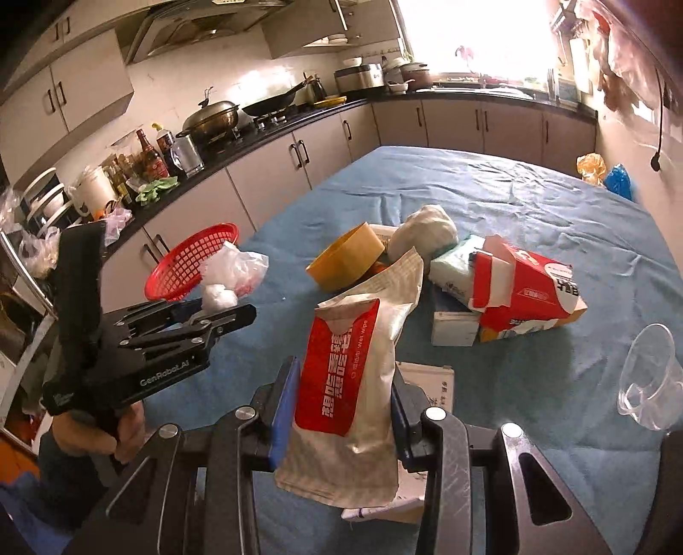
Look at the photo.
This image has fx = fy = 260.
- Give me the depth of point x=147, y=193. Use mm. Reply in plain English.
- Roughly 736 mm from the viewpoint.
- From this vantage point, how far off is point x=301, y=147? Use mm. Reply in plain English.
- The depth is 1112 mm.
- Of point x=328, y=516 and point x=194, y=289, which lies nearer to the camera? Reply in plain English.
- It looks like point x=328, y=516 is nearer.
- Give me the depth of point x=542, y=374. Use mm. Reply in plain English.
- Close to 149 mm.
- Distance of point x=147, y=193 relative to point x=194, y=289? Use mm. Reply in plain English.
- approx 741 mm
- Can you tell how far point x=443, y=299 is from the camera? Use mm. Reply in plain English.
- Somewhere near 185 mm.
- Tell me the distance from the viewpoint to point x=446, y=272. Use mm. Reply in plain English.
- Depth: 180 mm.
